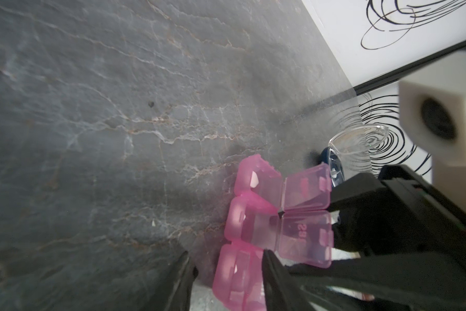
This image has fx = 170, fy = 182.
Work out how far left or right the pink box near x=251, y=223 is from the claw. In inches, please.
right by 0.6
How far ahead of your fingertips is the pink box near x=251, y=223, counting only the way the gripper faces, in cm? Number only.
1.9
